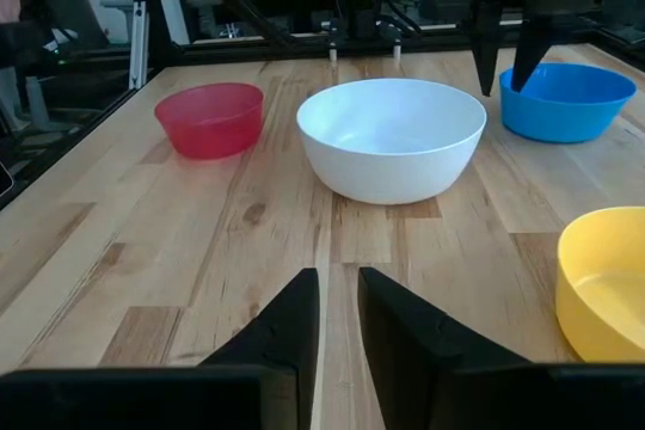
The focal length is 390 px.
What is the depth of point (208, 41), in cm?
77.3
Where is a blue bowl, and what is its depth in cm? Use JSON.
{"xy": [563, 111], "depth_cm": 36.0}
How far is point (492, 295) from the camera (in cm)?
24.8
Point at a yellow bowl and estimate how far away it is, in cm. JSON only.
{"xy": [618, 287], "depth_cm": 24.1}
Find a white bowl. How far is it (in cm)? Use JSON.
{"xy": [389, 129], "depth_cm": 40.7}
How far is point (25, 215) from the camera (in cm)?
36.5
